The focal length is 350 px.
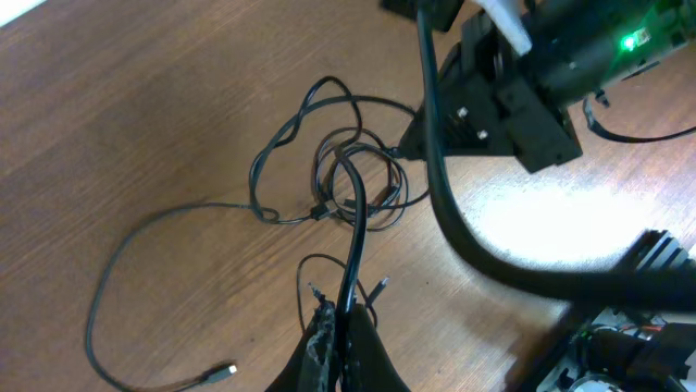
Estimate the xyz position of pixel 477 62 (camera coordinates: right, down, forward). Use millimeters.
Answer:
(70, -72, 189)

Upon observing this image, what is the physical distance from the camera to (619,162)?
20.21 inches

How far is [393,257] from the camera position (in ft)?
1.457

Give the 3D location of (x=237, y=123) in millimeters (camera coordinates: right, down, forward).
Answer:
(-136, -90, 433)

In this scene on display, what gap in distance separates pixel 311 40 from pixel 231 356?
0.400 m

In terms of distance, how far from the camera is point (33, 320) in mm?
375

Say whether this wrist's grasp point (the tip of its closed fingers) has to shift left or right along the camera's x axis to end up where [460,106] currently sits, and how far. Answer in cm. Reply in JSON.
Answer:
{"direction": "right", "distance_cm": 6.5}

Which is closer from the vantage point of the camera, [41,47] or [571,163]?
[41,47]

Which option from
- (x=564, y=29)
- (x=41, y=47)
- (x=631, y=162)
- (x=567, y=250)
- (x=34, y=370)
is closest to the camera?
(x=564, y=29)

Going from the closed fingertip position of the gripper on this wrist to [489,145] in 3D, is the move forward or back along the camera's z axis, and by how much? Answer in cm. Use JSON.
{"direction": "forward", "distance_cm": 11.8}

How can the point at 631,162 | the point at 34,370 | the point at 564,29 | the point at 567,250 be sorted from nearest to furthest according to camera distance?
the point at 564,29, the point at 34,370, the point at 567,250, the point at 631,162

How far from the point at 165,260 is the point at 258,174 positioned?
0.471ft

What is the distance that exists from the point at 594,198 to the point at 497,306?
0.214 meters

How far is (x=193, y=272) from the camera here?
406 millimetres

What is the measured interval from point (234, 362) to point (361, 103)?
348 millimetres

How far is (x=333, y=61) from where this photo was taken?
0.462 metres

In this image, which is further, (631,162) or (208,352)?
(631,162)

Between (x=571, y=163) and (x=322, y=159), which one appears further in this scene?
(x=571, y=163)

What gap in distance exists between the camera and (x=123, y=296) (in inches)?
15.40

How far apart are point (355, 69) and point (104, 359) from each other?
450 mm

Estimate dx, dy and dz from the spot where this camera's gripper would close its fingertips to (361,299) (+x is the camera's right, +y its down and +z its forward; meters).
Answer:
(0.017, 0.092, 0.337)

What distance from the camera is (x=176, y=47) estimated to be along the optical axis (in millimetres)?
433

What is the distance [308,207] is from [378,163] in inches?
4.18

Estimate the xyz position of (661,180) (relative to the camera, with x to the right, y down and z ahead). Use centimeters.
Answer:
(46.8, -2.5, 52.1)

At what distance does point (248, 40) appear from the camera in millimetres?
448

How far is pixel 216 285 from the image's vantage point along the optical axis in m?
0.408

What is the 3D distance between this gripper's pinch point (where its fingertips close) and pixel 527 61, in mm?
159
